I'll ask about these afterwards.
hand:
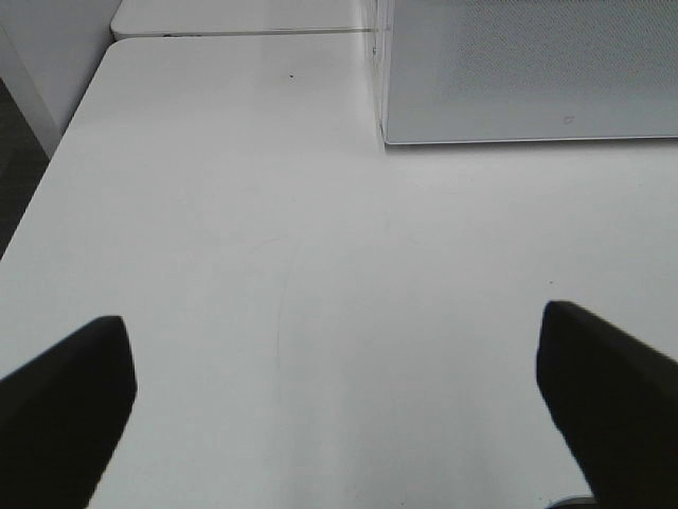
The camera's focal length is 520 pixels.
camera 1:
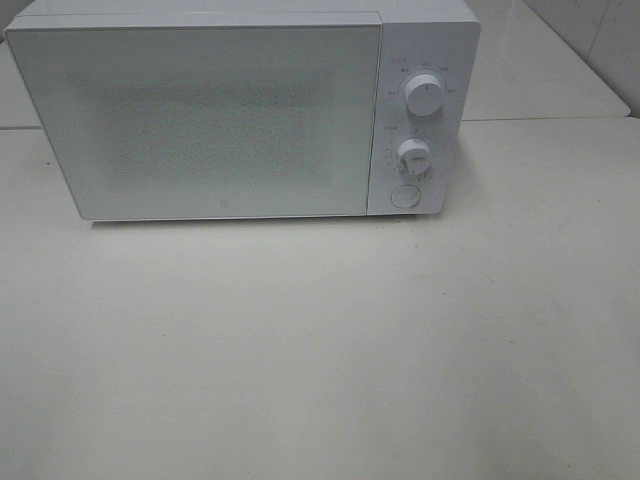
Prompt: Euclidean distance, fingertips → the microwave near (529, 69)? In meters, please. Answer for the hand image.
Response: Close to 0.419 m.

